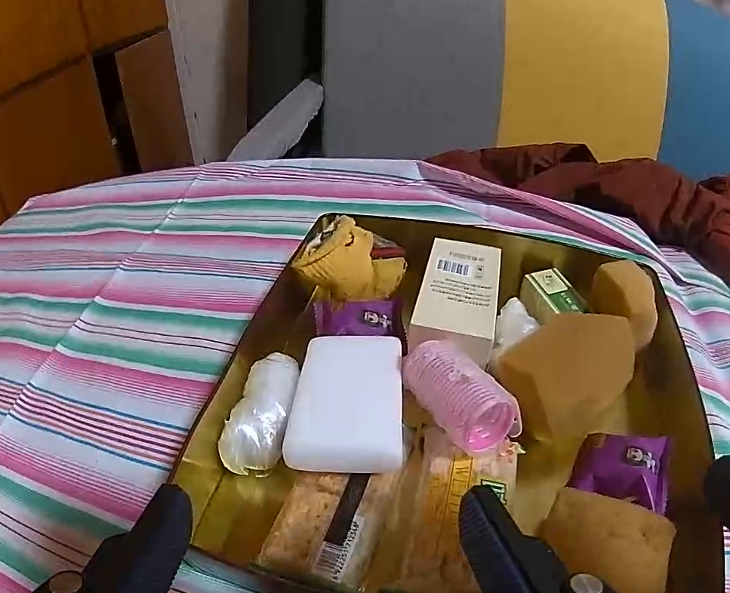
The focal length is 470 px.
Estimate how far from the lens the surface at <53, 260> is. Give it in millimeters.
428mm
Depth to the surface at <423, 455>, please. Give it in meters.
0.233m
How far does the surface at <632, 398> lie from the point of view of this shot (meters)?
0.285m
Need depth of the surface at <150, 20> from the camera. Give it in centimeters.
100.8cm
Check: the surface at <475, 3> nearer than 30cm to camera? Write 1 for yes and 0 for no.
0
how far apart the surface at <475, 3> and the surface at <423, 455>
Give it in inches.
36.5in
